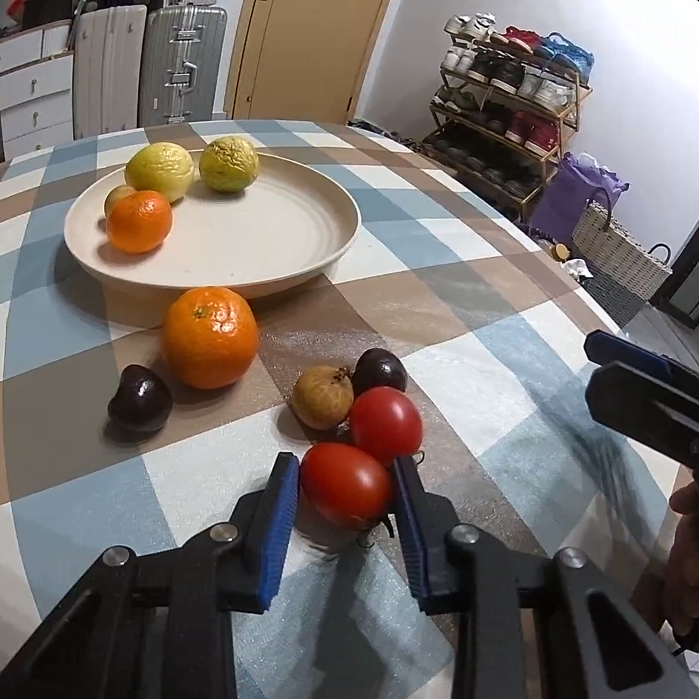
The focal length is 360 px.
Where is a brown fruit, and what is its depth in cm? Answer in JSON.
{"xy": [322, 395], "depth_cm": 13.7}
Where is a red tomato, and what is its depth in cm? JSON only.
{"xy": [348, 488], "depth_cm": 11.4}
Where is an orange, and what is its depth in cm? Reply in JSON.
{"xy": [207, 334], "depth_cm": 12.8}
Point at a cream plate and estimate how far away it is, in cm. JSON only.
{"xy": [266, 238], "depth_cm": 22.7}
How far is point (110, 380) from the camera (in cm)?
13.9
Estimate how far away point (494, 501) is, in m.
0.15
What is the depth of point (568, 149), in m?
1.21
